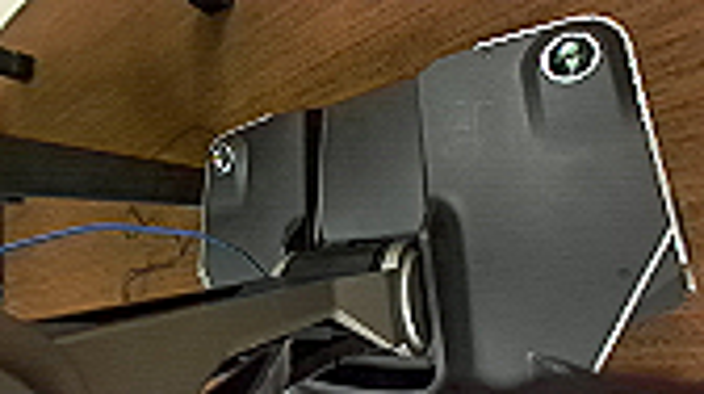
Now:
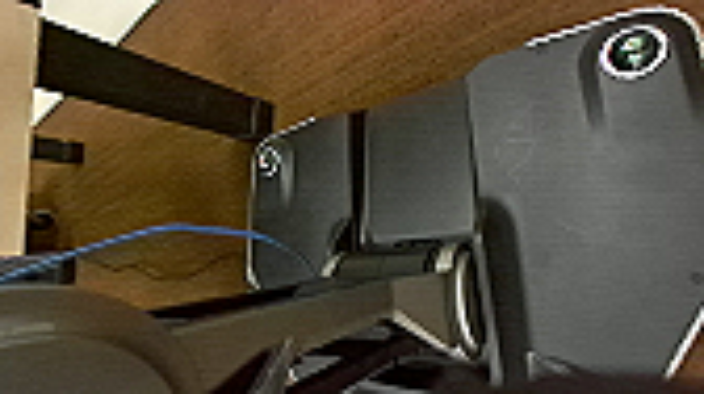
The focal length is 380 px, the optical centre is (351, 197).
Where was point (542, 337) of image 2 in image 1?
[485, 334]
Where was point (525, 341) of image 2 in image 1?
[468, 338]
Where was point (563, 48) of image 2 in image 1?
[507, 52]
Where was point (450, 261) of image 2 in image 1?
[395, 261]
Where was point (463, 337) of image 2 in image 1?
[408, 336]
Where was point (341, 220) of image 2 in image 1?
[295, 218]
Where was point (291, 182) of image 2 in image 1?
[245, 178]
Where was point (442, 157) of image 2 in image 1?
[394, 155]
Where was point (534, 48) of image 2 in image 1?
[479, 52]
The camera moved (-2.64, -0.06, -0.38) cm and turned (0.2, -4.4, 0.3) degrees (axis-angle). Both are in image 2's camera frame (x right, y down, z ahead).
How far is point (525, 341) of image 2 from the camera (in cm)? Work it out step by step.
In image 1: (468, 338)
Lens distortion: small
Without the rotation = (468, 338) rotated by (-0.2, 4.4, -0.3) degrees = (502, 343)
Shift in x = 502 - 525 = -23 px
Pixels from centre = 502 - 351 = 151 px
Depth = (focal length * move right - pixels from centre * move ahead) / shift = (380 * (-2.64) - 151 * (-0.38)) / (-23) = (-1003.2 - (-57.38)) / (-23) = -945.82 / (-23) = 41.1 cm
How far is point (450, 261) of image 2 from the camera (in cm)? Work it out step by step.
In image 1: (395, 261)
Lens distortion: small
Without the rotation = (395, 261) rotated by (-0.2, 4.4, -0.3) degrees = (425, 263)
Shift in x = 425 - 450 = -25 px
Pixels from centre = 425 - 351 = 74 px
Depth = (focal length * move right - pixels from centre * move ahead) / shift = (380 * (-2.64) - 74 * (-0.38)) / (-25) = (-1003.2 - (-28.12)) / (-25) = -975.08 / (-25) = 39.0 cm
